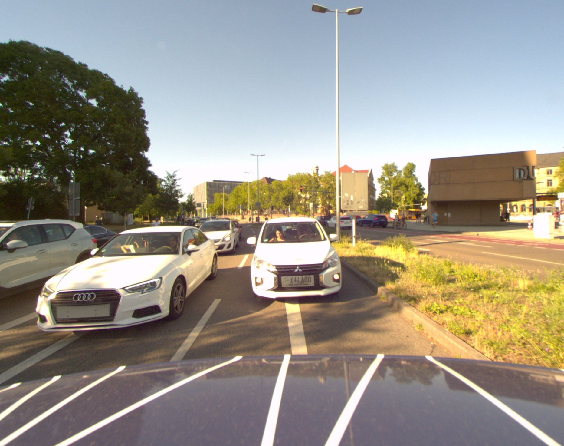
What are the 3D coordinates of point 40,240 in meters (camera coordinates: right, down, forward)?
(-5.14, 0.37, 6.01)

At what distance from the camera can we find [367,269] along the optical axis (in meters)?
7.62

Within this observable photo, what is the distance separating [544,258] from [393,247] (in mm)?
5094

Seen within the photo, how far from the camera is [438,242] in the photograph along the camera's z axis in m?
15.8

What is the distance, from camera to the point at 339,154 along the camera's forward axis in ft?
45.8

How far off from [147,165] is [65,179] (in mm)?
7947

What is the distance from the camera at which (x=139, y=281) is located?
3.90 metres

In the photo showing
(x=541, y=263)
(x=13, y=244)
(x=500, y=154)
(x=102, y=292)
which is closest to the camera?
(x=102, y=292)

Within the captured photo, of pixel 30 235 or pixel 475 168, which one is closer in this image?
pixel 30 235

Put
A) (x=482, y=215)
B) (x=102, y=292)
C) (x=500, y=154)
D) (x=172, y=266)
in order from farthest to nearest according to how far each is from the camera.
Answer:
(x=482, y=215)
(x=500, y=154)
(x=172, y=266)
(x=102, y=292)

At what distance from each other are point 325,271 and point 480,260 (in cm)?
808

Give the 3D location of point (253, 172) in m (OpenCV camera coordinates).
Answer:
(-7.00, -12.73, 69.22)

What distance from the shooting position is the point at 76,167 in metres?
29.0

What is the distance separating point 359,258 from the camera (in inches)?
378

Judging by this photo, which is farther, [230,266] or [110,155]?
[110,155]

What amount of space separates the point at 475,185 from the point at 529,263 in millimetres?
23673

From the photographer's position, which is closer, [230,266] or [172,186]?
[230,266]

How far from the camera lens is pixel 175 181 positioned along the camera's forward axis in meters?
32.5

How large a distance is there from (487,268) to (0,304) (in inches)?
459

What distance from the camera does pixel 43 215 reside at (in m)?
35.9

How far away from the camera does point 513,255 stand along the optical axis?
10.4 meters

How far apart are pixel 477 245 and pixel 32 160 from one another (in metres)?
37.5

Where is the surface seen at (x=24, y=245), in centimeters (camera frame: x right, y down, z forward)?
(-534, 45, 587)
